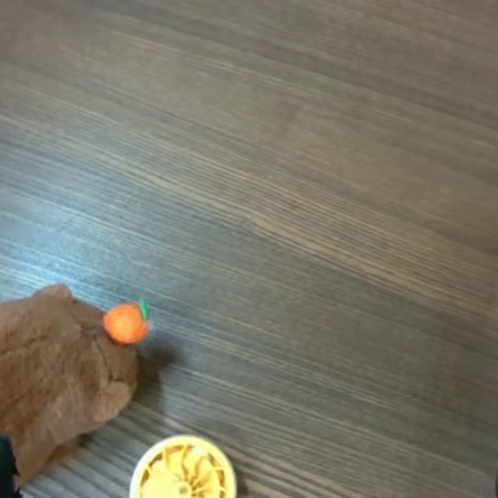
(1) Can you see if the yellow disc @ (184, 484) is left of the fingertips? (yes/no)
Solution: Yes.
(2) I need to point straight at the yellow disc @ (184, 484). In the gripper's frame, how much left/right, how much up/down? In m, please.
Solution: 0.035 left / 0.123 down
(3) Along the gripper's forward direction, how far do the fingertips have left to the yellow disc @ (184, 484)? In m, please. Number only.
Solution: 0.104
